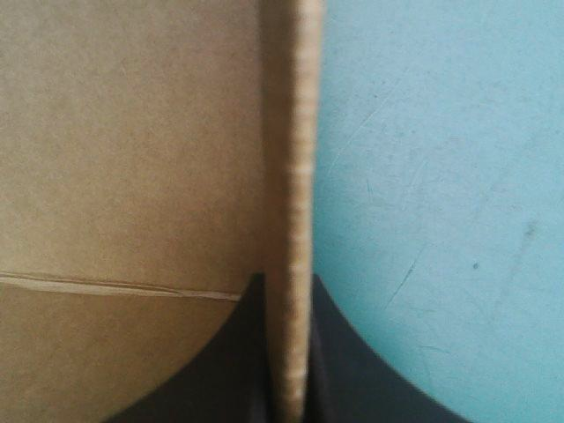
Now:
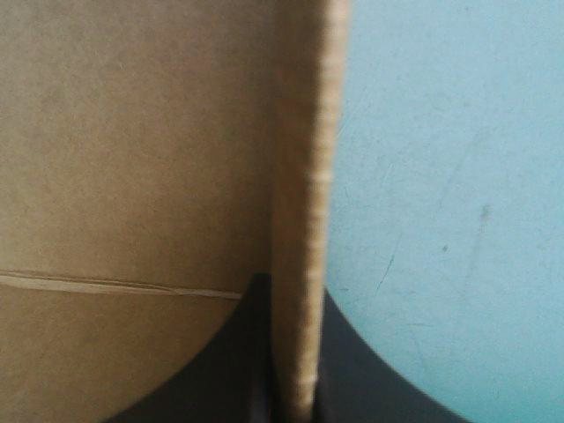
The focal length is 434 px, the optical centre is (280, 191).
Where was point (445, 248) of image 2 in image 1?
[476, 265]
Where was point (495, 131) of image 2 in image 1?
[558, 135]
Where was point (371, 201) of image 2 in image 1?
[395, 200]
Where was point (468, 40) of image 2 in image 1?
[539, 22]
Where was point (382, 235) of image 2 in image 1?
[404, 240]
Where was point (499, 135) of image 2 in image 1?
[561, 140]
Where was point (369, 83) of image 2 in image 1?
[412, 63]
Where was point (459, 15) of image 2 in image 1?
out of view
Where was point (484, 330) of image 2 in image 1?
[509, 365]
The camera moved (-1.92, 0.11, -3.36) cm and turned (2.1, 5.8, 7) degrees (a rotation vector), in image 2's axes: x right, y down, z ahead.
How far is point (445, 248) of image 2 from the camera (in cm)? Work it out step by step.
Same point in image 1: (476, 265)
Lens distortion: small
Corrected for the turn = (476, 265) rotated by (-2.1, -5.8, -7) degrees = (434, 257)
Disparity in x = 434 − 445 = -11 px
Pixels from centre = 434 − 280 = 154 px
Depth = (focal length × move right − pixels from centre × move ahead) / disparity = (434 × (-1.92) − 154 × (-3.36)) / (-11) = (-833.28 − (-517.44)) / (-11) = -315.84 / (-11) = 28.7 cm
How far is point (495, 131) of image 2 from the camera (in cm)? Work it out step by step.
Same point in image 1: (558, 135)
Lens distortion: small
Corrected for the turn = (558, 135) rotated by (-2.1, -5.8, -7) degrees = (491, 125)
Disparity in y = 125 − 131 = -6 px, too small to triangulate
Depth ≈ 30.2 cm
